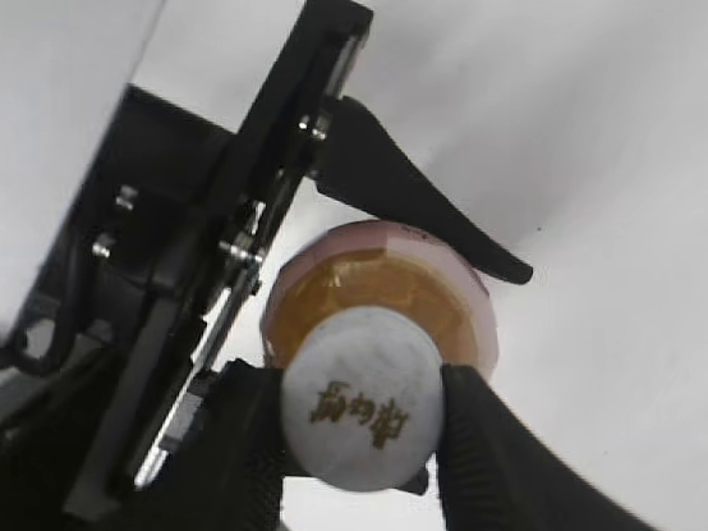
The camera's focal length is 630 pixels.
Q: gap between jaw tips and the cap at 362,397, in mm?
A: ~14 millimetres.
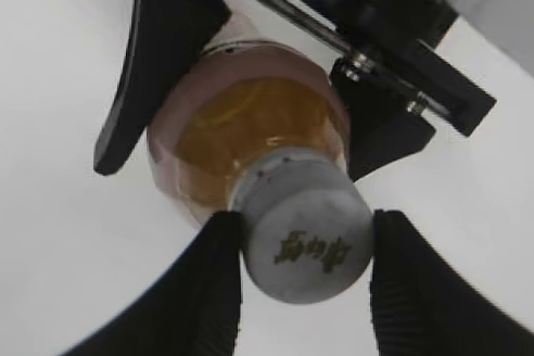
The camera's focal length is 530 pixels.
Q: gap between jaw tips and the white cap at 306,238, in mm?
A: ~11 millimetres.
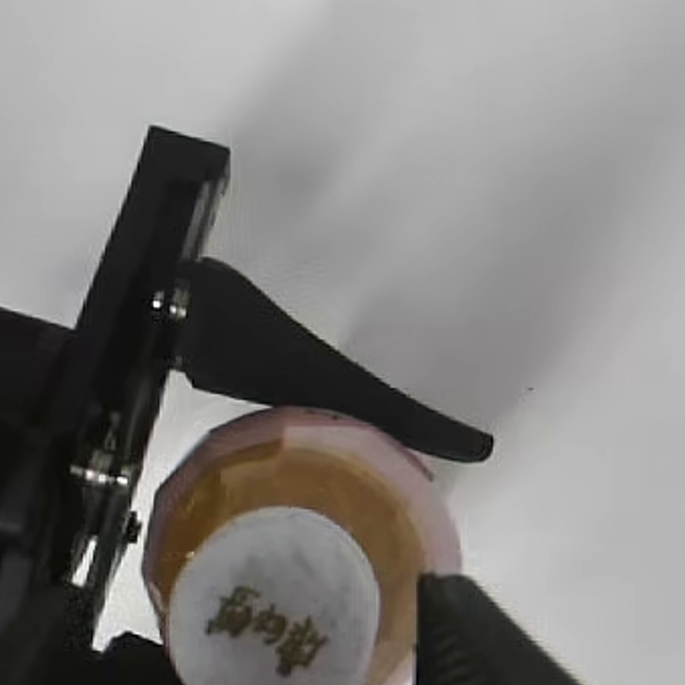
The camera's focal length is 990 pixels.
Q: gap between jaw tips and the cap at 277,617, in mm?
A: ~16 millimetres.
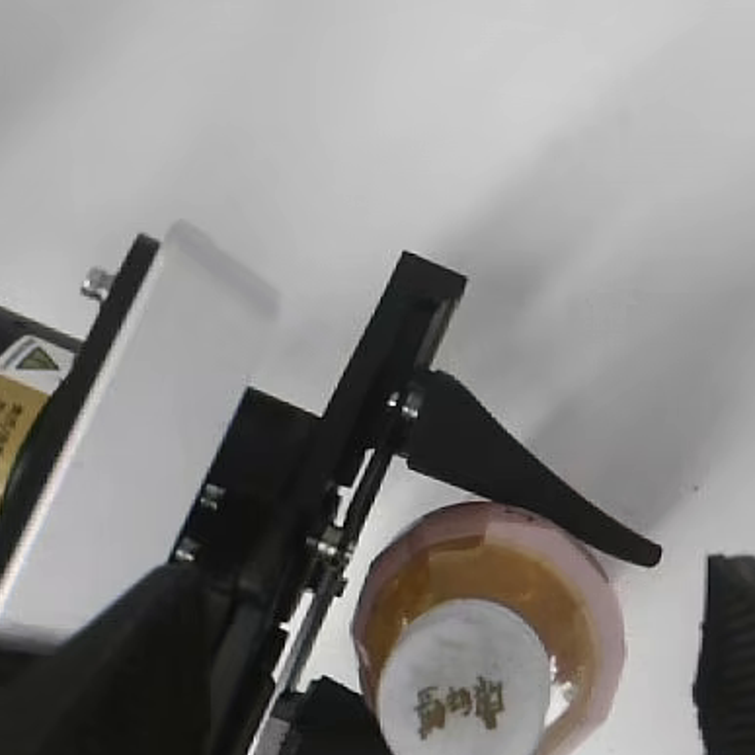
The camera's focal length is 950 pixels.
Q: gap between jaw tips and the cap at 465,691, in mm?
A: ~45 millimetres.
